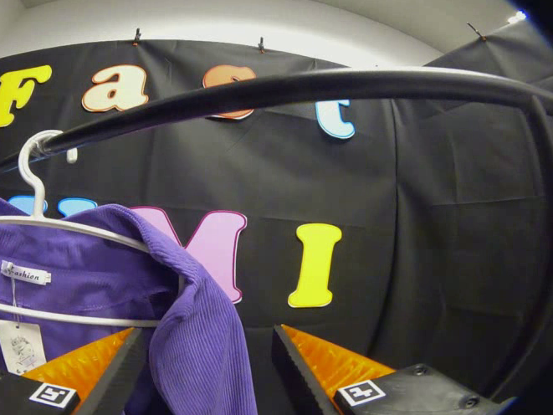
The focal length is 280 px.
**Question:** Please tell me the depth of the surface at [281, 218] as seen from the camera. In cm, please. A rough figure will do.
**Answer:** 82

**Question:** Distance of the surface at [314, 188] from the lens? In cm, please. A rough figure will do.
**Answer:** 87

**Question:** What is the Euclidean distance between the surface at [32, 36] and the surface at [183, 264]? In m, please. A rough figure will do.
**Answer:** 1.92

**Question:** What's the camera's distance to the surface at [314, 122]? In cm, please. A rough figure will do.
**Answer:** 91

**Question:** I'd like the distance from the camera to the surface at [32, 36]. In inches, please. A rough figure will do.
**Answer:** 31

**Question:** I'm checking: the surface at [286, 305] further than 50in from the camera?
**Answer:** nope

